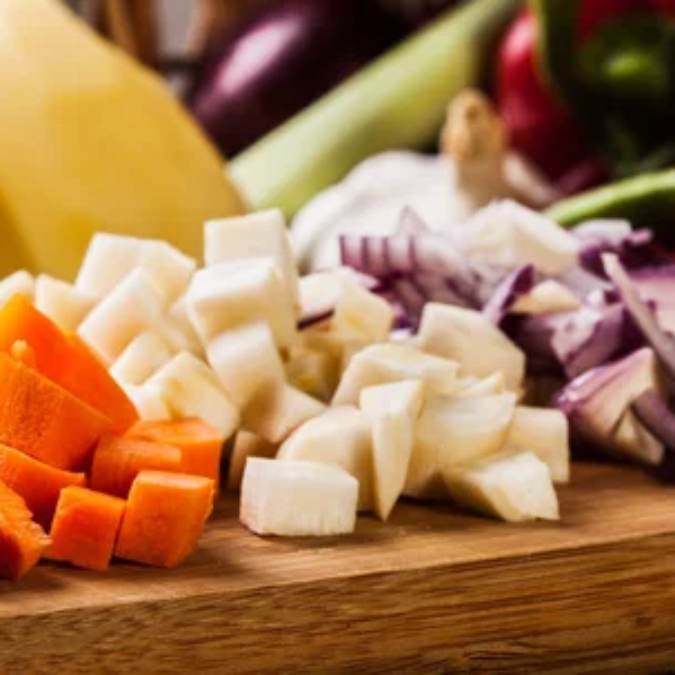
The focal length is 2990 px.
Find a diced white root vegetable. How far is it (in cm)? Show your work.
Pixel: (391, 369)
Edges: (343, 376), (456, 363)
Size in the image = √((456 - 343)² + (376 - 363)²) = 114 px
Physical size ≈ 2.0 cm
Depth = focal length · physical size / size in the image = 2990 · 2.0 / 114 = 52.5 cm
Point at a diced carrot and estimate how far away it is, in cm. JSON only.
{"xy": [58, 360], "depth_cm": 51.4}
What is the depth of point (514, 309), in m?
0.565
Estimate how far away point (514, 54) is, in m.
0.791
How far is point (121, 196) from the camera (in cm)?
68.1
